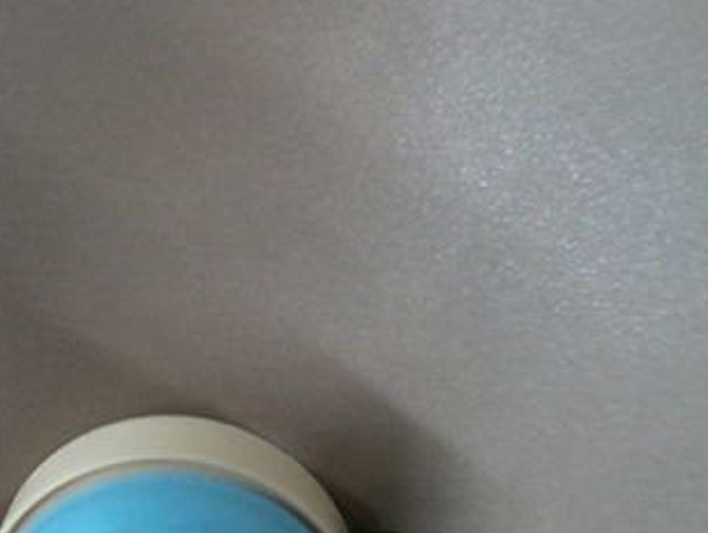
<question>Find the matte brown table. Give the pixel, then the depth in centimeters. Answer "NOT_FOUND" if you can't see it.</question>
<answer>(524, 35), 14.0 centimeters</answer>
